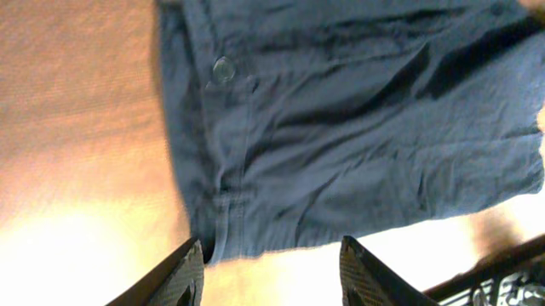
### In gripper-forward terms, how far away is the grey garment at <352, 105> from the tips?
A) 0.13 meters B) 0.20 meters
B

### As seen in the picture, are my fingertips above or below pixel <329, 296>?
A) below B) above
B

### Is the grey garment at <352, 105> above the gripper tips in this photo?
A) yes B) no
A

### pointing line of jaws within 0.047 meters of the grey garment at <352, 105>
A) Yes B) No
B

